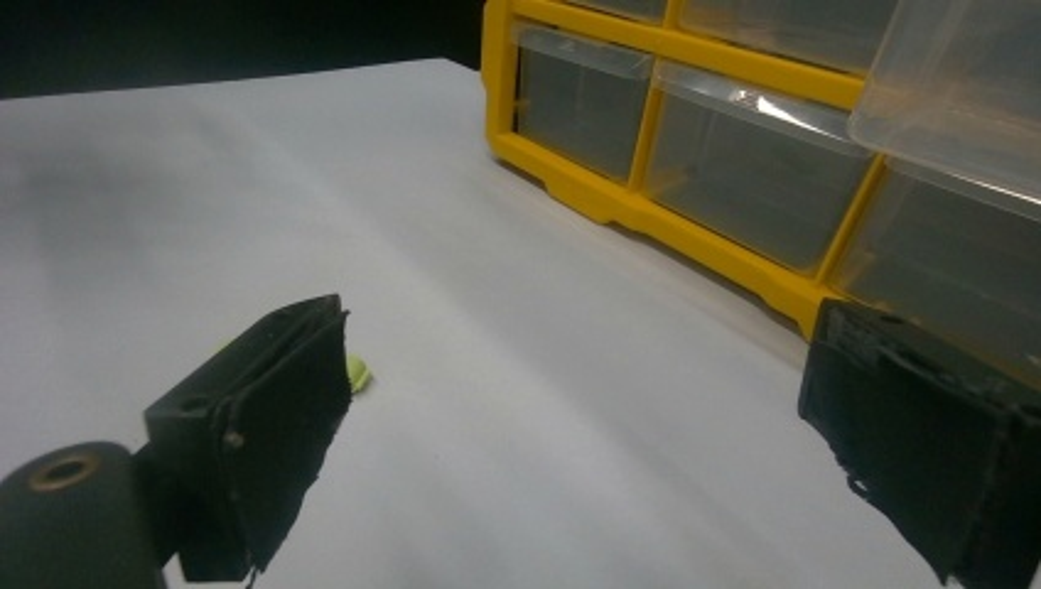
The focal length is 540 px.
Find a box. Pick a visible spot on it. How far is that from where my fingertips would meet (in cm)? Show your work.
Where the fingertips would meet: at (561, 325), depth ≈ 11.2 cm
Box: at (757, 168), depth ≈ 27.0 cm
Ahead = object depth − fingertip depth = 27.0 − 11.2 = 15.8 cm
Right of the fingertips ≈ 11.2 cm
Down from the fingertips ≈ -7.0 cm
Straight-line distance = √(ahead² + right² + down²) = √(15.8² + 11.2² + (-7.0)²) = 20.6 cm
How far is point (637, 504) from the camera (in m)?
0.19
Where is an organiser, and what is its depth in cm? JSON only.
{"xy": [941, 263], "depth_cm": 22.4}
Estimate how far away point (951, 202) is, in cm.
21.3
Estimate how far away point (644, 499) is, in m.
0.19
